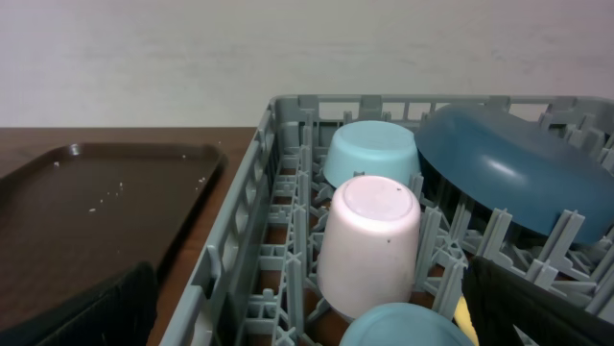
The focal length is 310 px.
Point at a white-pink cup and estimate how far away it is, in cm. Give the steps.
Pixel: (369, 243)
Edge pixels: (322, 241), (416, 253)
Apparent size = √((416 − 322)² + (253 − 241)²) = 95 px
Real size ≈ 6.1 cm
Distance = focal length × real size / apparent size = 310 × 6.1 / 95 = 19.9 cm
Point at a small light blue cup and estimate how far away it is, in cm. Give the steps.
Pixel: (371, 150)
Edge pixels: (328, 154), (418, 152)
Apparent size = √((418 − 328)² + (154 − 152)²) = 90 px
Real size ≈ 9.6 cm
Distance = focal length × real size / apparent size = 310 × 9.6 / 90 = 33.1 cm
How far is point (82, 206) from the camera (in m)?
0.398
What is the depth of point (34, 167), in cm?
47.6
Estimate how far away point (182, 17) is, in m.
0.525
